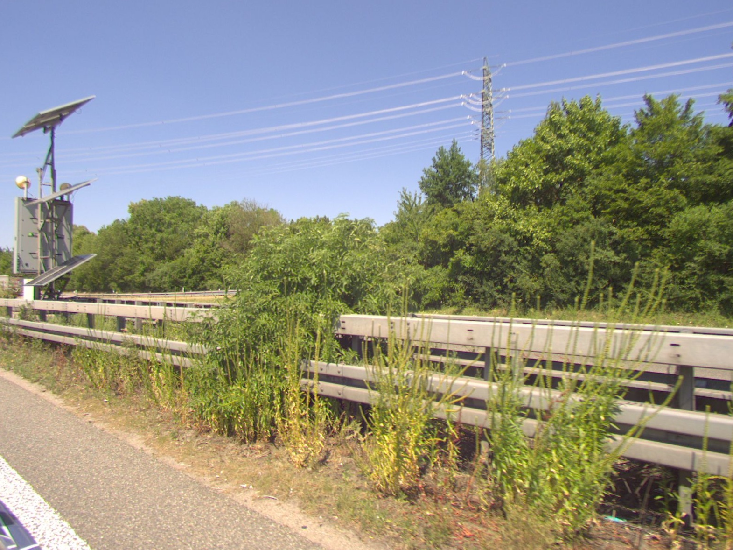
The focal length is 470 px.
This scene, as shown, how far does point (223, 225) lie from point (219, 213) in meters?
1.89

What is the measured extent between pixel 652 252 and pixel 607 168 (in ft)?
16.4

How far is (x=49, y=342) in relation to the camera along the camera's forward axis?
10.1 meters

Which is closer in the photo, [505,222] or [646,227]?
[646,227]

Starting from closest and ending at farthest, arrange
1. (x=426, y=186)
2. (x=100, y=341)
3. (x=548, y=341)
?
(x=548, y=341) < (x=100, y=341) < (x=426, y=186)

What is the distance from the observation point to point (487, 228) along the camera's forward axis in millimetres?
28539

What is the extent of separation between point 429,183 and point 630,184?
3051 cm

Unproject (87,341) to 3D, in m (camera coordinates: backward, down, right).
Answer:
(-7.71, 1.07, -4.64)

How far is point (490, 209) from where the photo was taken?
28.6 metres

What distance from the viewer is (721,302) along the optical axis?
69.8ft

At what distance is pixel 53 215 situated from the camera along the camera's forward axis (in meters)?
13.0

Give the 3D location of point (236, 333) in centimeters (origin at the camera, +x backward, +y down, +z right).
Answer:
(-735, 90, -206)

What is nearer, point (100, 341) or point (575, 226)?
point (100, 341)

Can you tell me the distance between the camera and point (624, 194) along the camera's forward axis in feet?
75.7

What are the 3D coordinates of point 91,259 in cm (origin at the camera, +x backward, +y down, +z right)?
(-1258, -41, -750)

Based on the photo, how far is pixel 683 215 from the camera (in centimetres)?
2149

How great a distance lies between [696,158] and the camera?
23246 mm

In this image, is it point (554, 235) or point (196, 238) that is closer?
point (554, 235)

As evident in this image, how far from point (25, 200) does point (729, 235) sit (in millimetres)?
26749

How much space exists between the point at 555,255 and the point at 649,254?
4488 mm

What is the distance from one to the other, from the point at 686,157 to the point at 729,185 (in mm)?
2247

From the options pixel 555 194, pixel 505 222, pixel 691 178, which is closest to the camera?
pixel 691 178

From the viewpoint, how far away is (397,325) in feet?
13.1
